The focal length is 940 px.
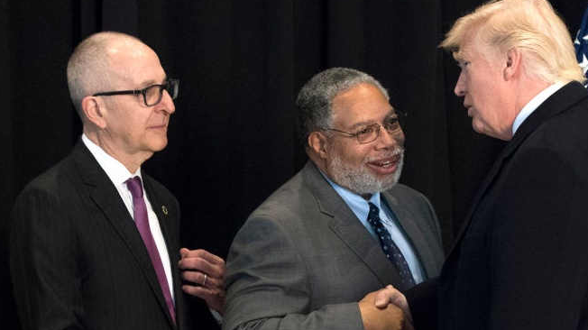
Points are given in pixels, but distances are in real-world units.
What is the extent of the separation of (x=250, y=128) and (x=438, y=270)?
1023mm

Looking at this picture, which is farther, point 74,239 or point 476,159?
point 476,159

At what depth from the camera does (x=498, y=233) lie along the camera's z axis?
1.84m

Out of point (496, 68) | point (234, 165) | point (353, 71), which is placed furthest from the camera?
point (234, 165)

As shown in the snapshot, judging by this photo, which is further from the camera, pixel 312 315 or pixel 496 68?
pixel 312 315

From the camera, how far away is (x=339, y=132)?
9.45ft

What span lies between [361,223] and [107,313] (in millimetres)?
772

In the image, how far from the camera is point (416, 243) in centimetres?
288

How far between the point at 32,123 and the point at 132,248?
733 millimetres

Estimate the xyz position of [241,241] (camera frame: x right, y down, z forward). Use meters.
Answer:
(-0.15, 0.22, 2.64)

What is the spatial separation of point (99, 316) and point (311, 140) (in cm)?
84

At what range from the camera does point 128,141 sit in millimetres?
2861

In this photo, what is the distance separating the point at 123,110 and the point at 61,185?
33 centimetres

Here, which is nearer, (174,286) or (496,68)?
(496,68)

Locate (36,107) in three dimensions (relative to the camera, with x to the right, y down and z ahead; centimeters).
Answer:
(-87, -19, 316)

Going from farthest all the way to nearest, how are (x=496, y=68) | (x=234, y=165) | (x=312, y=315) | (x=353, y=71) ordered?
(x=234, y=165), (x=353, y=71), (x=312, y=315), (x=496, y=68)

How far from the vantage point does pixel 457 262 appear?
2053 mm

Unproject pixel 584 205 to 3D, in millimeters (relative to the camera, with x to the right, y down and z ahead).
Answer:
(541, 75, 1754)

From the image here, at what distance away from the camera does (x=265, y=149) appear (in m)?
3.56

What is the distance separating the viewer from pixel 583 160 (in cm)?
179

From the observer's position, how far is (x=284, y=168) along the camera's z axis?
3577 millimetres

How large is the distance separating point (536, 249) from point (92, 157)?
4.89 feet

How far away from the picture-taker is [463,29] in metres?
2.24
